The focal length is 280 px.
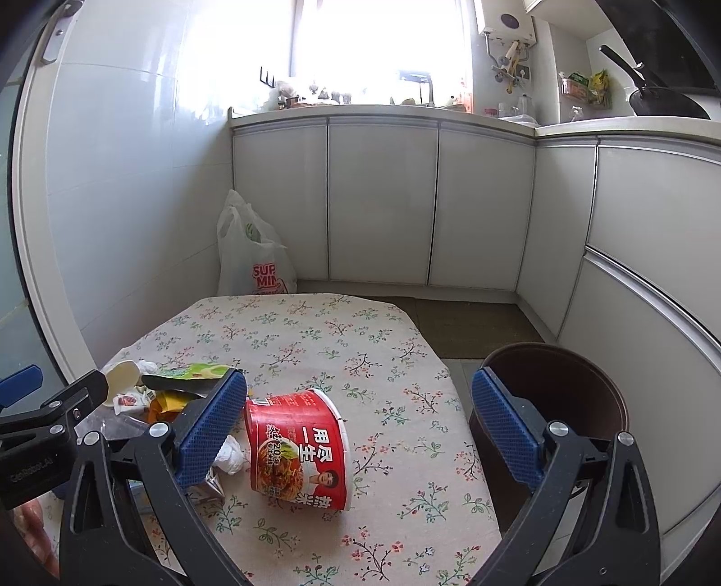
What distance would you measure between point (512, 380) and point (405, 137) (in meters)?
0.85

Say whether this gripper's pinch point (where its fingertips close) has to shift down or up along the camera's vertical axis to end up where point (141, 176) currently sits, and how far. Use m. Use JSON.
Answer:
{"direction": "up", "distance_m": 0.346}

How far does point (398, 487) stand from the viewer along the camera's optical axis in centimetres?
22.7

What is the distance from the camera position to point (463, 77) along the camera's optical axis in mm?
1162

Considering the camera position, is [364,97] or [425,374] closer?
[425,374]

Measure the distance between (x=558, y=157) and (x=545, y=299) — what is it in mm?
498

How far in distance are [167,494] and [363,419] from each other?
298mm

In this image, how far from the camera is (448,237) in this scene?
3.308 ft

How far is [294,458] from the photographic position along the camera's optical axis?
19.1cm

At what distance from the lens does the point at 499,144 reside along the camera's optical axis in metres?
0.83

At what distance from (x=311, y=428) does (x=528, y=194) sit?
109.3 centimetres

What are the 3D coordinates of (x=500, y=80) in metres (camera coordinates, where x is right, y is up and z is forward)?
(0.804, 1.226, 1.090)

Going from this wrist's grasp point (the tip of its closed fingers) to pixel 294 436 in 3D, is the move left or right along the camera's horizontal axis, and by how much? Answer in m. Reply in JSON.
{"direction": "left", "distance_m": 0.056}

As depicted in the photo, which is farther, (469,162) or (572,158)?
(469,162)

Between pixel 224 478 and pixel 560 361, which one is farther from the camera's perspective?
pixel 560 361

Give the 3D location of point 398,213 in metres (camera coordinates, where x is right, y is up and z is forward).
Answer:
(0.138, 0.295, 0.989)

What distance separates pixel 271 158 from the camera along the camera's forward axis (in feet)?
3.05

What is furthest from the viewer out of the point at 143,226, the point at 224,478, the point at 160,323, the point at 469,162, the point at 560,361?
the point at 469,162

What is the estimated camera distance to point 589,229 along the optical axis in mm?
562

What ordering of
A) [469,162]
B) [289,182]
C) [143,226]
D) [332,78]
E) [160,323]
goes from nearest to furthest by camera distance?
[143,226] < [160,323] < [469,162] < [289,182] < [332,78]

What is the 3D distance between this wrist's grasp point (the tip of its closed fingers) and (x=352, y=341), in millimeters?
334

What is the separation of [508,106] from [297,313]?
4.914 feet

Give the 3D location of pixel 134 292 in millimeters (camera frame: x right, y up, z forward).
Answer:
(-585, 4, 543)

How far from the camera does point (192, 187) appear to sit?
0.74 metres

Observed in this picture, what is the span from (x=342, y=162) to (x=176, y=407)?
920mm

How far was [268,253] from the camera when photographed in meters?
0.91

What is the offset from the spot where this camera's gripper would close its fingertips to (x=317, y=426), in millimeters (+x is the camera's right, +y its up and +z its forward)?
(-39, -80, 95)
